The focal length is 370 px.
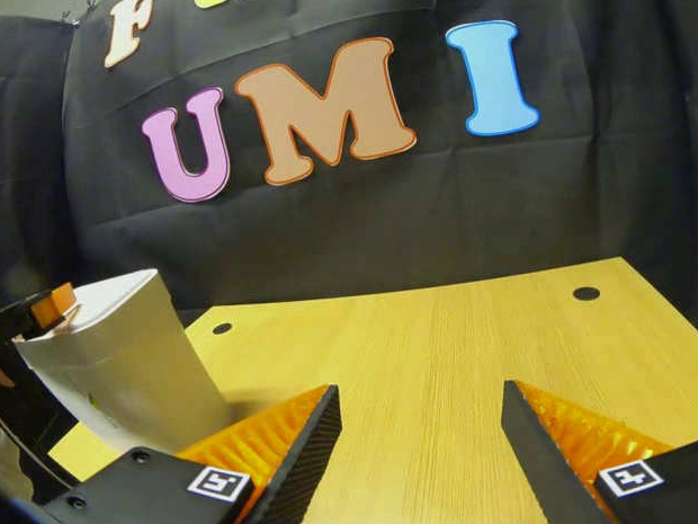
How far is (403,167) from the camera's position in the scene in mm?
786

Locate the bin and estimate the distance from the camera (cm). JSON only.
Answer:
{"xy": [127, 369], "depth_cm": 35.3}

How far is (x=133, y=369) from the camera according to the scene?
361 millimetres

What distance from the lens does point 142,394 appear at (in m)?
0.366

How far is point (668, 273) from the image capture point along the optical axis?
2.323ft

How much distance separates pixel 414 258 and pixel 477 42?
590mm

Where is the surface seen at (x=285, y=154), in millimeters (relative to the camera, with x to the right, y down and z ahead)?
(-155, -282, 829)

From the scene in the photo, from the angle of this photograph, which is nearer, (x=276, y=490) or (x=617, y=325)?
(x=276, y=490)

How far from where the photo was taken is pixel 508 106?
0.679 meters

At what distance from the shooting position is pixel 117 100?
860 mm

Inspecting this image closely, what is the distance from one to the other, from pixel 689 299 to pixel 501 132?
0.766 meters

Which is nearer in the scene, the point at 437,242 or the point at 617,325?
the point at 617,325

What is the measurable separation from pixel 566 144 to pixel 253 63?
764 mm

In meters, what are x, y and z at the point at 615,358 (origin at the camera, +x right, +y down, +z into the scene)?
(0.393, 0.168, 0.433)

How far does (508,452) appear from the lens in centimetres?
35.4

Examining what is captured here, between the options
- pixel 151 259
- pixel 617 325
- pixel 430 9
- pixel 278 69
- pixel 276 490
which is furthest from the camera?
pixel 151 259

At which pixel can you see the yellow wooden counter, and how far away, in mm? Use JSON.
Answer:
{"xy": [475, 352], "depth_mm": 573}

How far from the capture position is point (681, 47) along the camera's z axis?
47.1 centimetres

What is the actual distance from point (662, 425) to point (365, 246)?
0.734 m
